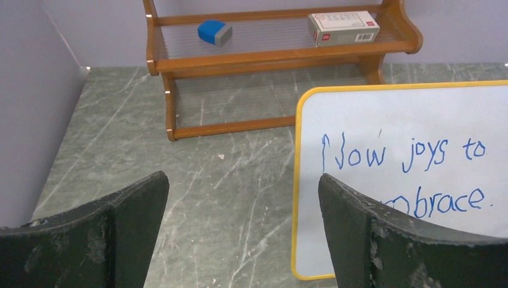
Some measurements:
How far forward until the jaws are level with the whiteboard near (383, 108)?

Around 14.1 cm forward.

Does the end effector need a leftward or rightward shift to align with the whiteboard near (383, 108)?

Right, judging by the image.

